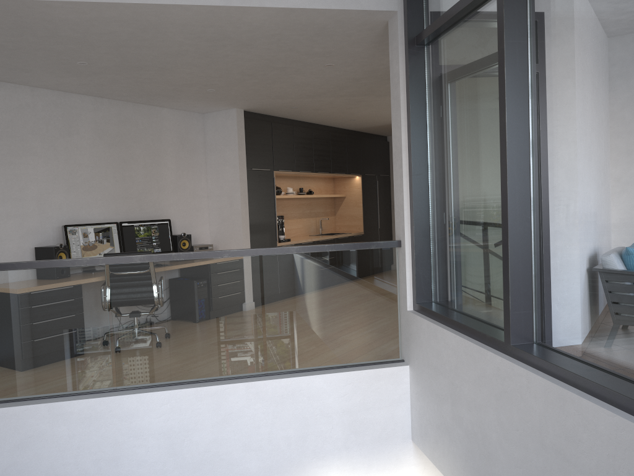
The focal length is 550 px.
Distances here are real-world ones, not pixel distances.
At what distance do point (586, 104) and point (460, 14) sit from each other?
1.24 meters

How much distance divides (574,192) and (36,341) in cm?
327

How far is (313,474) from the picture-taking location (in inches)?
152

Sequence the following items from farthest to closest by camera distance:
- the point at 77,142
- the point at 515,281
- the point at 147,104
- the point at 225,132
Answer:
the point at 225,132
the point at 147,104
the point at 77,142
the point at 515,281

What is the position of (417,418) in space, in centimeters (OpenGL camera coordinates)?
(71, -127, -385)

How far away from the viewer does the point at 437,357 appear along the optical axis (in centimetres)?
345

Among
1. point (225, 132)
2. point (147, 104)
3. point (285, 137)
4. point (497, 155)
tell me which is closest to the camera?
point (497, 155)

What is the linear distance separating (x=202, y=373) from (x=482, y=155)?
232 cm

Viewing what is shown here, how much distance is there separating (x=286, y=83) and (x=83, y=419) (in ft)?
12.7

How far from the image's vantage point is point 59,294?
356cm

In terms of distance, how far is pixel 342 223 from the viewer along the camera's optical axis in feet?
34.0

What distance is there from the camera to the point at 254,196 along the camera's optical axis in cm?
755

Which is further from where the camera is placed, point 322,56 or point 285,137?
point 285,137

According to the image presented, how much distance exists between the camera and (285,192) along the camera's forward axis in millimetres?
9125

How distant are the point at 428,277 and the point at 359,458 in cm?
138

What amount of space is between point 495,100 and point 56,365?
315 cm

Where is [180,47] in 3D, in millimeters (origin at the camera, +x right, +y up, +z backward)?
(-1106, 1542, -4448)

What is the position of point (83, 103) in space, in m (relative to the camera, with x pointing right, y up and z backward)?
(-2.58, 1.48, -6.05)

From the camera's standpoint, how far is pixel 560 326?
2.49 meters

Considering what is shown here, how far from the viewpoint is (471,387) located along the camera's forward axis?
3018 mm

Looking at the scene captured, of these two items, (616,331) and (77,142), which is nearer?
(616,331)

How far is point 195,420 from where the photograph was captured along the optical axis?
3.68 m

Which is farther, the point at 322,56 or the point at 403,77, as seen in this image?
the point at 322,56
